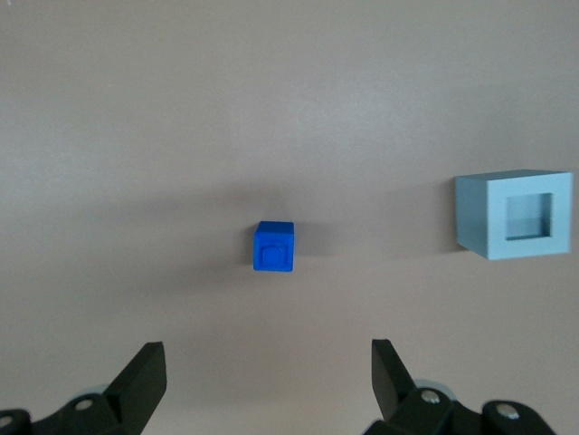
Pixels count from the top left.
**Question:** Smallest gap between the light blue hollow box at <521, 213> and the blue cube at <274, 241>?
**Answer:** 20.9 centimeters.

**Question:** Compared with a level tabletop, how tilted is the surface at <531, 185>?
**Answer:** 6°.

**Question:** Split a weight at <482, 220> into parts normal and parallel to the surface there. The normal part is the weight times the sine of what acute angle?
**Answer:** 1°.

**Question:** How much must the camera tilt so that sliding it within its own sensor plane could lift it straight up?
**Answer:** 80°.

